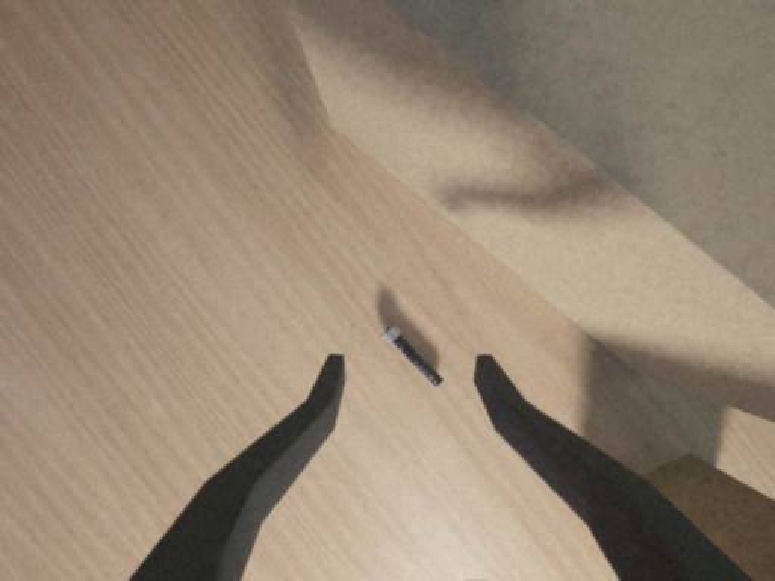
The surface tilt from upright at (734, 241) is 90 deg.
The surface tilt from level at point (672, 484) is 90 deg.
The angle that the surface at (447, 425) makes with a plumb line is 90 deg.
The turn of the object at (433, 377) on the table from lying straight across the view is 46 deg.
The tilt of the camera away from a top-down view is 1 deg.
